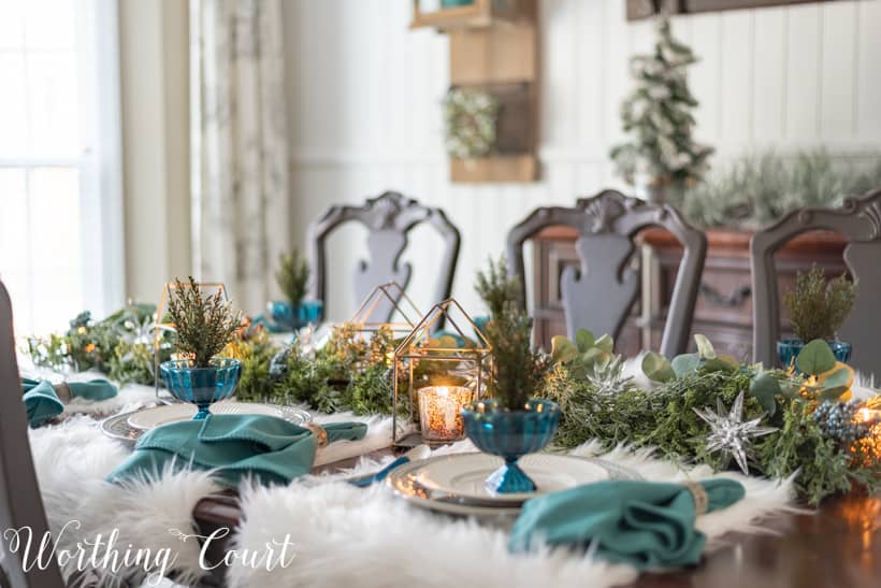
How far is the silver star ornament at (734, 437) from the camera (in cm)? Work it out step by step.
Endpoints: (693, 407), (777, 430)
Real size ≈ 10.9 cm
Apparent size = √((777 − 693)² + (430 − 407)²) = 87 px
Focal length ≈ 1030 px
Distance = focal length × real size / apparent size = 1030 × 10.9 / 87 = 129.0 cm
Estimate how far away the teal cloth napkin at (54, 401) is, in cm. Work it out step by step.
Endpoints: (22, 392), (117, 394)
Real size ≈ 14.8 cm
Apparent size = √((117 − 22)² + (394 − 392)²) = 95 px
Distance = focal length × real size / apparent size = 1030 × 14.8 / 95 = 160.5 cm
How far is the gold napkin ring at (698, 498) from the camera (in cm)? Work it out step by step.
Endpoints: (693, 481), (705, 514)
Real size ≈ 3.7 cm
Apparent size = √((705 − 693)² + (514 − 481)²) = 35 px
Distance = focal length × real size / apparent size = 1030 × 3.7 / 35 = 108.9 cm
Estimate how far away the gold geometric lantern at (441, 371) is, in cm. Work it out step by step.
Endpoints: (446, 298), (446, 443)
Real size ≈ 21.5 cm
Apparent size = 443 − 298 = 145 px
Distance = focal length × real size / apparent size = 1030 × 21.5 / 145 = 152.7 cm
